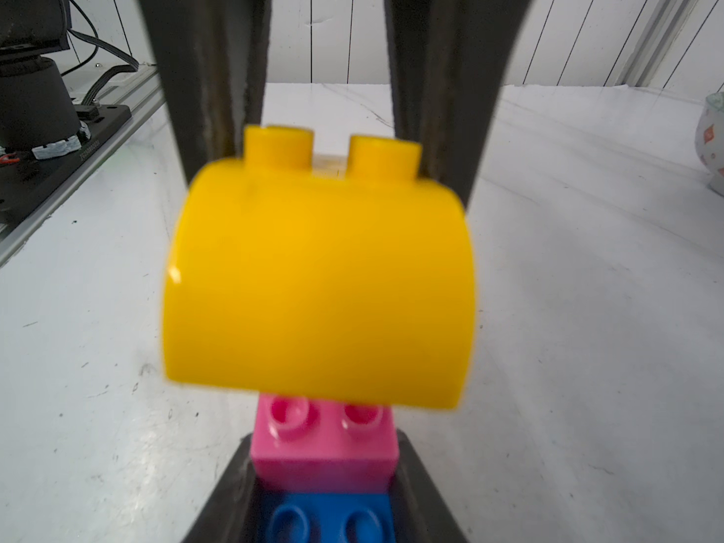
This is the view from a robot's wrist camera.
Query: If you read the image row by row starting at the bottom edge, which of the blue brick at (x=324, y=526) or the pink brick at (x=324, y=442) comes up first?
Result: The blue brick.
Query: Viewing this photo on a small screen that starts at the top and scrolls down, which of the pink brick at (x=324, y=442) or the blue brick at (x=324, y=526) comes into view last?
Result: The blue brick.
